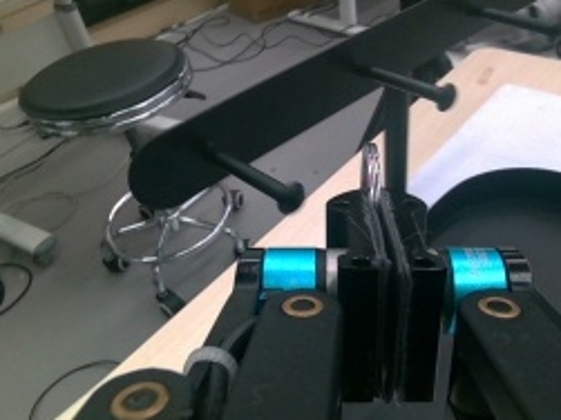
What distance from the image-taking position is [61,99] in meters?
0.912

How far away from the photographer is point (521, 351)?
0.199 ft

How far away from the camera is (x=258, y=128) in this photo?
0.529ft

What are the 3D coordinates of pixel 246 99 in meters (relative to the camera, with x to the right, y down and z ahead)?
(-0.010, -0.034, 0.155)

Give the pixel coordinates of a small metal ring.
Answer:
[372, 168]

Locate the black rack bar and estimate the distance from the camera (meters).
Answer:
(302, 99), 0.167 meters

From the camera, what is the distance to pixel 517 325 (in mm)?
66

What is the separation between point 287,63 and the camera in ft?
6.923

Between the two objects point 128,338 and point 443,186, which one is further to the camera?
point 128,338

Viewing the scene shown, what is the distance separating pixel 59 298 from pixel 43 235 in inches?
7.41

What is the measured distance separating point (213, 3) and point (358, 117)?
1433 mm

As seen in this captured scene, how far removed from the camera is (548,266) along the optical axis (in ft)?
1.036

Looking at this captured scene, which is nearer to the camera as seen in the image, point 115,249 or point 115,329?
point 115,329

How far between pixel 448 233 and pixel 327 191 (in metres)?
0.128

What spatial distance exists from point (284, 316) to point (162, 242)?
127.1 cm

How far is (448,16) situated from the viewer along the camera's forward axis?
19.4 centimetres

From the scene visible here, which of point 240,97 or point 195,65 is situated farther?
point 195,65

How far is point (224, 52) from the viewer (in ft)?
7.537

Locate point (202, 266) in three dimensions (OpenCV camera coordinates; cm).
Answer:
(-19.9, 14.9, 127.7)
